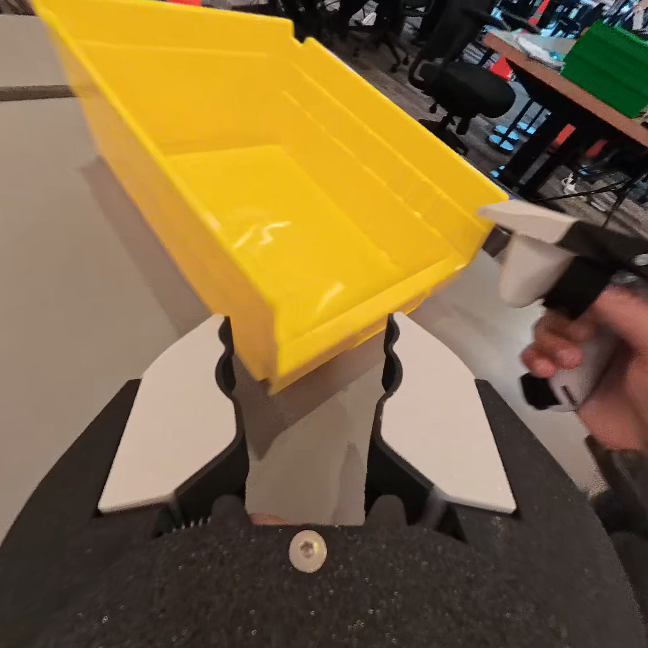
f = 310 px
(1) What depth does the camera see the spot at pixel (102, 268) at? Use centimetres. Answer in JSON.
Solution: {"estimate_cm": 21.6}
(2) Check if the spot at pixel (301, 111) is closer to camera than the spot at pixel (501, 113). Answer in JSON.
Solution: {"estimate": true}
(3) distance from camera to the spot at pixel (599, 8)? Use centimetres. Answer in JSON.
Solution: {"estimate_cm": 205.0}
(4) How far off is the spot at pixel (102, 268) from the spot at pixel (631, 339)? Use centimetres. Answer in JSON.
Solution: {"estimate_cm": 33.8}
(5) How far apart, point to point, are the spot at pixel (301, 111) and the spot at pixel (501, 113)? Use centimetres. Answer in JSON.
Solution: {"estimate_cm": 193.8}
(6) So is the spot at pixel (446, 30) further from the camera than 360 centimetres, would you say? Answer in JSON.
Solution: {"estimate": false}
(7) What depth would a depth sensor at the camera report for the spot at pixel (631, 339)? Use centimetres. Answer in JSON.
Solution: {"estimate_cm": 18.2}
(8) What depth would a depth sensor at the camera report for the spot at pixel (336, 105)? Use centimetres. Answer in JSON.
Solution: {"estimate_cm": 30.0}
